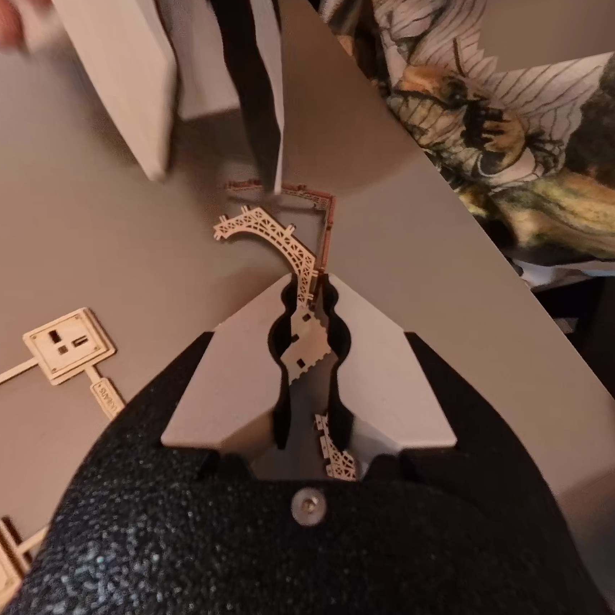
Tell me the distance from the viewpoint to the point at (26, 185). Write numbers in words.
one hundred forty-two millimetres

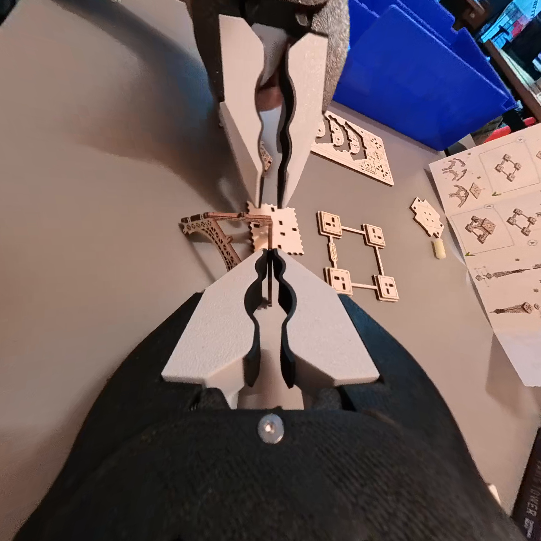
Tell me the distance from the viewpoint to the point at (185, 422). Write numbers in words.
fifty millimetres

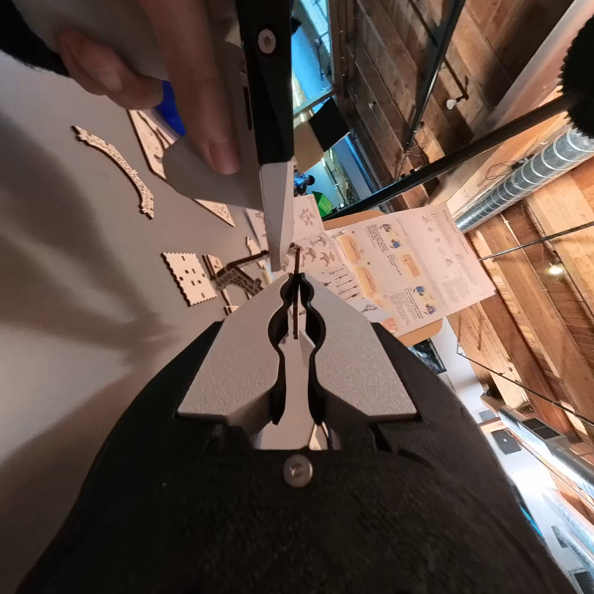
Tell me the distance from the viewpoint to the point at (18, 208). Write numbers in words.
one hundred fourteen millimetres

